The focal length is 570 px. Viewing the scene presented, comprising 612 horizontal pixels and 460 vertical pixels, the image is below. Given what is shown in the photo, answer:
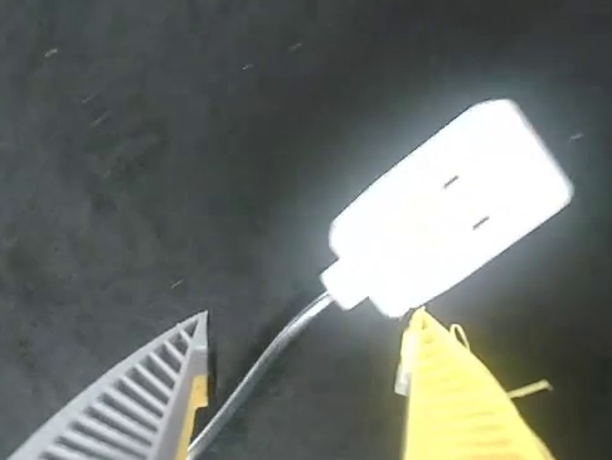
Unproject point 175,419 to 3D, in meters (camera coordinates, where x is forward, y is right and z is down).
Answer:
(0.095, -0.022, 0.032)

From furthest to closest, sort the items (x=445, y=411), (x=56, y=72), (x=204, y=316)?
(x=56, y=72)
(x=204, y=316)
(x=445, y=411)

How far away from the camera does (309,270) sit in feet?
0.524

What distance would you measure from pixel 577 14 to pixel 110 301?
0.146m

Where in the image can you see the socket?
(452, 218)

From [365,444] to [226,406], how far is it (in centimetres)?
4.2

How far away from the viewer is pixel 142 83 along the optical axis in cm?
15.3

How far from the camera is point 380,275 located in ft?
0.493

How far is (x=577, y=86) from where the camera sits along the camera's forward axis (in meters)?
0.156

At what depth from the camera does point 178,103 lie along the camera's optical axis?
0.154m

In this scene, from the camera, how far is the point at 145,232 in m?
0.157

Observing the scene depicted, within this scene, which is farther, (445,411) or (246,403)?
(246,403)

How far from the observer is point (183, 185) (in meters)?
0.156

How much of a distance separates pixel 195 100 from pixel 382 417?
0.103 meters

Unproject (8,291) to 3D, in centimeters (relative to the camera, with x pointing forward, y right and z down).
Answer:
(15.7, -8.4, 1.7)

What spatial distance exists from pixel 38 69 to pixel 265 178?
67 millimetres

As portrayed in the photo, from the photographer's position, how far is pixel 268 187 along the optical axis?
0.157 meters

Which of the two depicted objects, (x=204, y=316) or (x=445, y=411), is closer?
(x=445, y=411)
